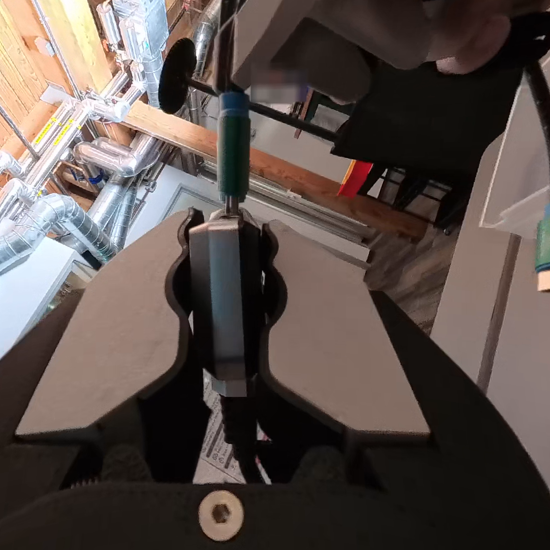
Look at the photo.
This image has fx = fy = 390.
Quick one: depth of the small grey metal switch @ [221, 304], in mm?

92 millimetres

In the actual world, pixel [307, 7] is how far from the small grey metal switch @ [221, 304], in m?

0.089 metres

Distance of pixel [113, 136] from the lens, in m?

3.504 metres

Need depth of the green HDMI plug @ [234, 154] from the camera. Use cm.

12.1 centimetres

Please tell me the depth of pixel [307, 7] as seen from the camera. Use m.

0.109 metres

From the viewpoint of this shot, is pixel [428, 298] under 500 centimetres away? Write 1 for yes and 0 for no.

1

